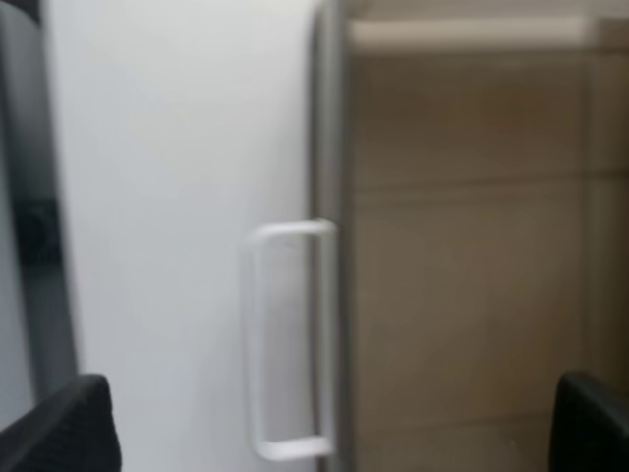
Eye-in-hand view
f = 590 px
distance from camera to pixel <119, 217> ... 0.25 meters
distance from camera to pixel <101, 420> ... 0.11 meters
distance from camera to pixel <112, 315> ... 0.25 meters
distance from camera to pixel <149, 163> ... 0.25 meters
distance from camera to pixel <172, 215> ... 0.25 meters
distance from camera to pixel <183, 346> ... 0.26 meters
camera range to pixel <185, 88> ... 0.25 meters
